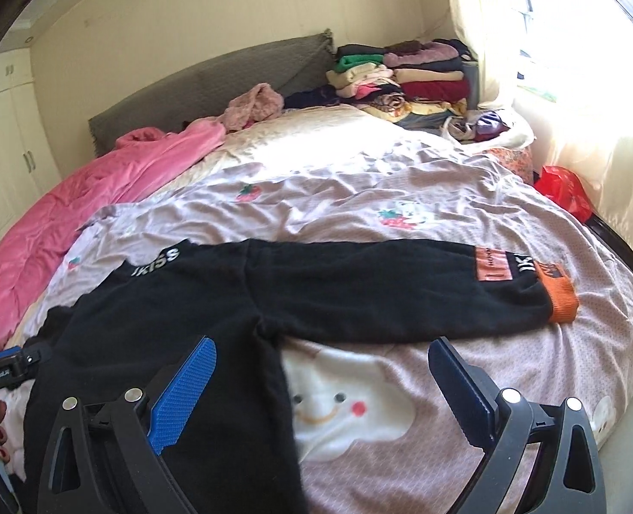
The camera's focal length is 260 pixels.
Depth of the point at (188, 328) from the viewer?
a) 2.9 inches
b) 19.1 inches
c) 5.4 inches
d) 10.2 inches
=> d
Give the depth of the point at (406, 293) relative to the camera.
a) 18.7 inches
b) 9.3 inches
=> b
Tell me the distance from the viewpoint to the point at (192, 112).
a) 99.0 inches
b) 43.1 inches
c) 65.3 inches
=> c
